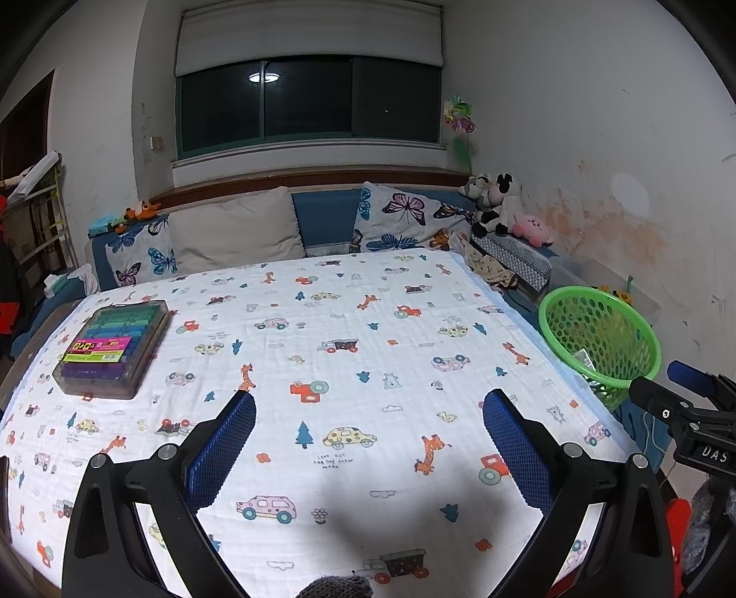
How much distance separates the camera from the bed at (368, 331)? Round it. Answer: 16 inches.
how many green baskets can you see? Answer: there's one green basket.
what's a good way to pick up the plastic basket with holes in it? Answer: grip it by the rim
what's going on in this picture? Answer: a gripper is held over a big surface covered with a white cartoon-print sheet, with a plastic case and a basket on it or beside it, and pillows and stuffed toys near a dark window.
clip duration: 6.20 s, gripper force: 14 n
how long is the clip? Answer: 6.20 s
